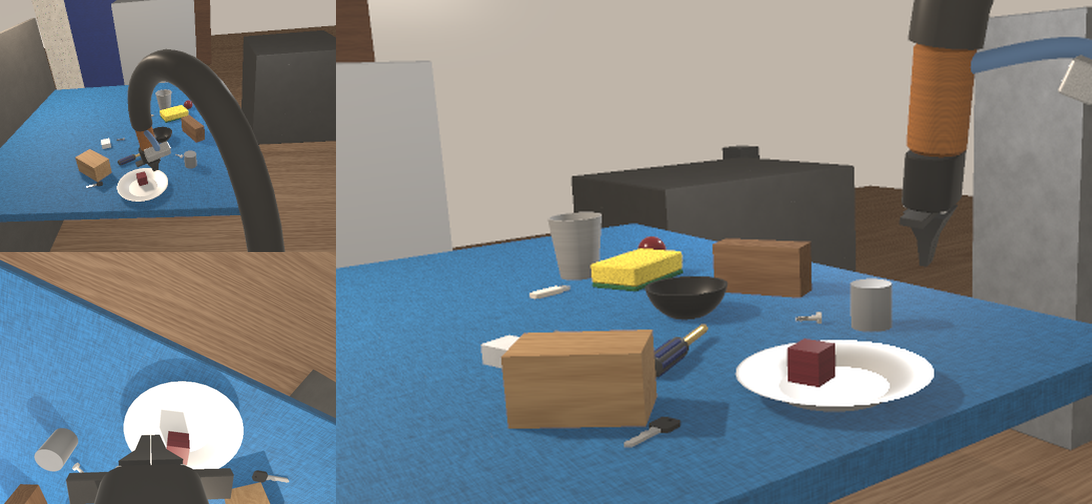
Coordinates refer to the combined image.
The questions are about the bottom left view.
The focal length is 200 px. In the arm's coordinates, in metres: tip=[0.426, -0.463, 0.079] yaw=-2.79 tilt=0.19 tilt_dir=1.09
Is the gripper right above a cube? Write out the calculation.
Cube: at (179, 445)
Where the gripper would land: (160, 388)
Error right in the picture ≈ 0.026 m
Error up in the picture ≈ -0.074 m
Picture right, in the arm's axes = (cos(yaw), sin(yaw)) = (cos(-2.79), sin(-2.79)) = (-0.939, -0.344)
Picture up, in the arm's axes = (-sin(yaw), cos(yaw)) = (0.344, -0.939)
Move = error right · picture right + error up · picture up = 0.026 · (-0.939, -0.344) + (-0.074) · (0.344, -0.939) = (-0.050, 0.061) m
New position = tip + move = (0.426, -0.463) + (-0.050, 0.061) = (0.376, -0.402) m
Distance to move = √((-0.050)² + 0.061²) = 0.079 m
Lined up (within 0.02 m)? 0.079 ≥ 0.02, so no
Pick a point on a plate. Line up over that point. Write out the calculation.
Plate: at (189, 417)
Where the gripper would land: (160, 388)
Error right in the picture ≈ 0.039 m
Error up in the picture ≈ -0.047 m
Picture right, in the arm's axes = (cos(yaw), sin(yaw)) = (cos(-2.79), sin(-2.79)) = (-0.939, -0.344)
Picture up, in the arm's axes = (-sin(yaw), cos(yaw)) = (0.344, -0.939)
Move = error right · picture right + error up · picture up = 0.039 · (-0.939, -0.344) + (-0.047) · (0.344, -0.939) = (-0.053, 0.031) m
New position = tip + move = (0.426, -0.463) + (-0.053, 0.031) = (0.373, -0.432) m
Distance to move = √((-0.053)² + 0.031²) = 0.061 m
Already lined up (within 0.02 m)? 0.061 ≥ 0.02, so no
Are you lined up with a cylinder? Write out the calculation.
Cylinder: at (57, 450)
Where the gripper would land: (160, 388)
Error right in the picture ≈ -0.136 m
Error up in the picture ≈ -0.089 m
Picture right, in the arm's axes = (cos(yaw), sin(yaw)) = (cos(-2.79), sin(-2.79)) = (-0.939, -0.344)
Picture up, in the arm's axes = (-sin(yaw), cos(yaw)) = (0.344, -0.939)
Move = error right · picture right + error up · picture up = -0.136 · (-0.939, -0.344) + (-0.089) · (0.344, -0.939) = (0.097, 0.130) m
New position = tip + move = (0.426, -0.463) + (0.097, 0.130) = (0.523, -0.333) m
Distance to move = √(0.097² + 0.130²) = 0.162 m
Lined up (within 0.02 m)? 0.162 ≥ 0.02, so no
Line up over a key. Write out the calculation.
Key: at (265, 476)
Where the gripper would land: (160, 388)
Error right in the picture ≈ 0.157 m
Error up in the picture ≈ -0.145 m
Picture right, in the arm's axes = (cos(yaw), sin(yaw)) = (cos(-2.79), sin(-2.79)) = (-0.939, -0.344)
Picture up, in the arm's axes = (-sin(yaw), cos(yaw)) = (0.344, -0.939)
Move = error right · picture right + error up · picture up = 0.157 · (-0.939, -0.344) + (-0.145) · (0.344, -0.939) = (-0.197, 0.082) m
New position = tip + move = (0.426, -0.463) + (-0.197, 0.082) = (0.229, -0.381) m
Distance to move = √((-0.197)² + 0.082²) = 0.213 m
Already lined up (within 0.02 m)? 0.213 ≥ 0.02, so no
